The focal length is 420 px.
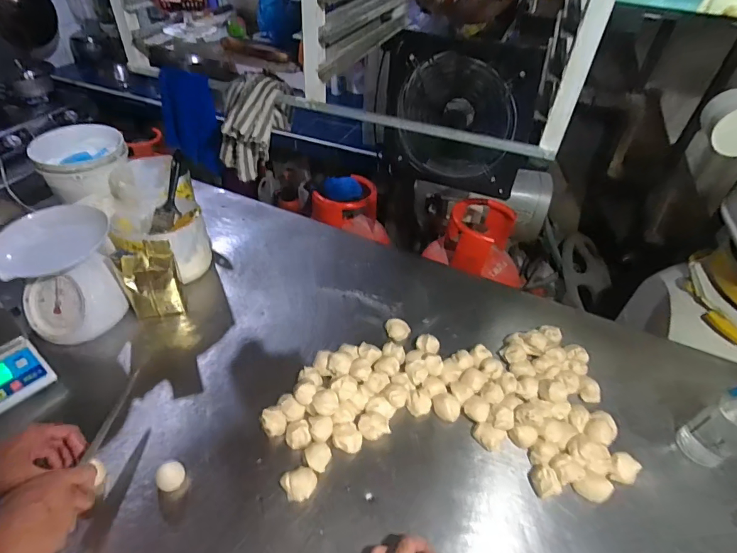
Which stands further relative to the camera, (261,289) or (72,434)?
(261,289)

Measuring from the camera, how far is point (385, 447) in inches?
27.12

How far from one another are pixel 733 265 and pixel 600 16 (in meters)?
0.839

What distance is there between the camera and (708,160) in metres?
1.658

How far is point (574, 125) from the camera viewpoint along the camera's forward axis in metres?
1.557

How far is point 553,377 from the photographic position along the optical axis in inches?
30.33

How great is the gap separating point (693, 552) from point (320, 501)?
56.5 cm

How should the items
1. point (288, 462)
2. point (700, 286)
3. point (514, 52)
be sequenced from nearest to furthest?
point (288, 462), point (514, 52), point (700, 286)

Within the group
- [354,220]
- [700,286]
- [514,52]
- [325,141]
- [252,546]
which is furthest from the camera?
[325,141]

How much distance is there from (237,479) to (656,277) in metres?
1.227

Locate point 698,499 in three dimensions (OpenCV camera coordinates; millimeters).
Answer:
(523, 354, 674)

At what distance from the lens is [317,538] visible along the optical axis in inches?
23.18

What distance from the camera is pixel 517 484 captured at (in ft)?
2.164

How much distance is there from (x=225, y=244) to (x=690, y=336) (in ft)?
3.766

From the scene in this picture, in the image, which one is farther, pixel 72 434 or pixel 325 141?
pixel 325 141

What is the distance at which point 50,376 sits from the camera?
0.703 meters

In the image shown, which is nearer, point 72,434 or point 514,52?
point 72,434

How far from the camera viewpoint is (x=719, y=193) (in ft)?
5.403

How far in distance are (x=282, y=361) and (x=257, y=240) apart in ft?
1.280

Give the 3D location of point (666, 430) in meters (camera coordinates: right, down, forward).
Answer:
(0.514, 0.267, 0.736)

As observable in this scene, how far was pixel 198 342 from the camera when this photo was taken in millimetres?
828

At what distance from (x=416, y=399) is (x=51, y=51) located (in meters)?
2.447

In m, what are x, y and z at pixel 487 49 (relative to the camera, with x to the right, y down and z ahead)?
(0.247, -0.472, 0.879)
